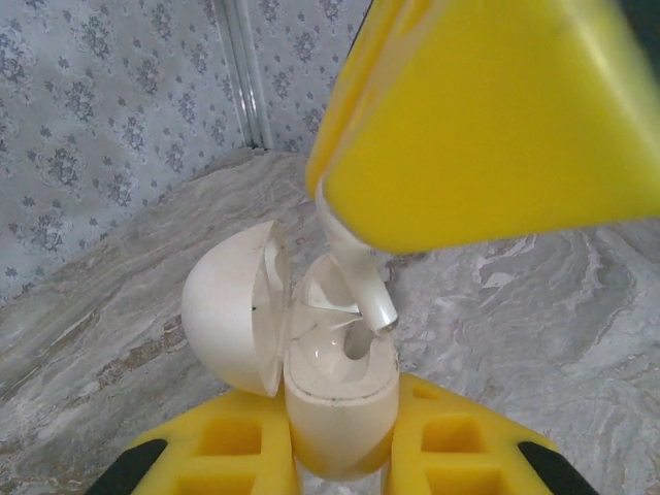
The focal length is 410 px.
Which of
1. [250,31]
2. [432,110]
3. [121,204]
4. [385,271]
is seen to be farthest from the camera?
[250,31]

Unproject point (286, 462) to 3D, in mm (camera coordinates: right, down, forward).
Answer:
(-7, 31, 58)

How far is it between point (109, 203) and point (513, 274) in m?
0.544

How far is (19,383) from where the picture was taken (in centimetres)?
36.6

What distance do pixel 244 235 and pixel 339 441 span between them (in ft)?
0.140

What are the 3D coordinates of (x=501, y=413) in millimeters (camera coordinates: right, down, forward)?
(126, 125, 304)

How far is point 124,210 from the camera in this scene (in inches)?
23.74

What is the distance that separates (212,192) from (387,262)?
1.063 feet

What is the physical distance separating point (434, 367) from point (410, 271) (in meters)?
0.126

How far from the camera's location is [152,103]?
614mm

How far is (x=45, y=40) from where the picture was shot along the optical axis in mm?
471

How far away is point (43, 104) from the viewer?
1.576 feet

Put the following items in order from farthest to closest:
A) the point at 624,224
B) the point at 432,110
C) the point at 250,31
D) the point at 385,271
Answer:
the point at 250,31, the point at 624,224, the point at 385,271, the point at 432,110

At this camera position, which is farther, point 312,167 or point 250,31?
point 250,31

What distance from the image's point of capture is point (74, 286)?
47.3 centimetres

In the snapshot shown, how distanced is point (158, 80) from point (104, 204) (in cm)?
20.8

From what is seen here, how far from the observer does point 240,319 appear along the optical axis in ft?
0.199

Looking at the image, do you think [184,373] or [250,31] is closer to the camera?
[184,373]

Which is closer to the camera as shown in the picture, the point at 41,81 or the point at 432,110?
the point at 432,110

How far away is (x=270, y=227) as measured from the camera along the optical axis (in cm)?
8.7

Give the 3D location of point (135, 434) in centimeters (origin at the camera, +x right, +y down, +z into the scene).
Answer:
(-15.7, 14.7, 31.6)

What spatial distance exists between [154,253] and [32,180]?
0.537 feet

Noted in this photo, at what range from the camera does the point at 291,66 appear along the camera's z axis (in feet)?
2.384
